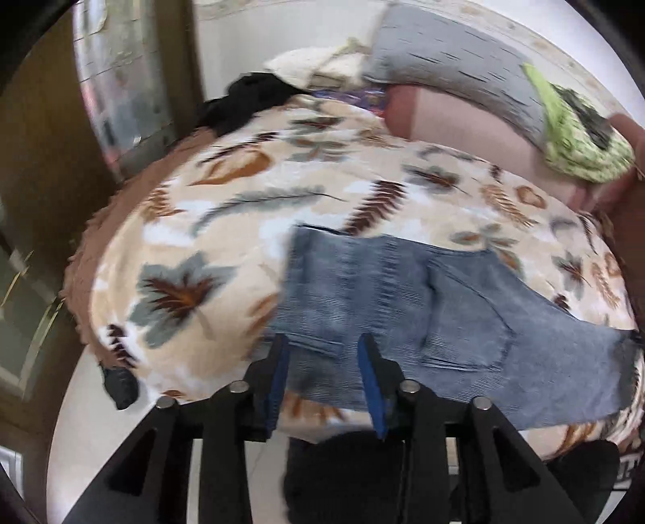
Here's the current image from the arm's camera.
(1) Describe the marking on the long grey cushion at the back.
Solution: Short dark dashes
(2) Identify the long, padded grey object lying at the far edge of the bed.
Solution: It is a pillow.
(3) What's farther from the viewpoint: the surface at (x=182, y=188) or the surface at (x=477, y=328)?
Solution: the surface at (x=182, y=188)
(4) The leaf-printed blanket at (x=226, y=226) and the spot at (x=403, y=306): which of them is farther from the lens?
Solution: the leaf-printed blanket
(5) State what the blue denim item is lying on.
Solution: The blue denim item is lying on a cream bedspread printed with leaves.
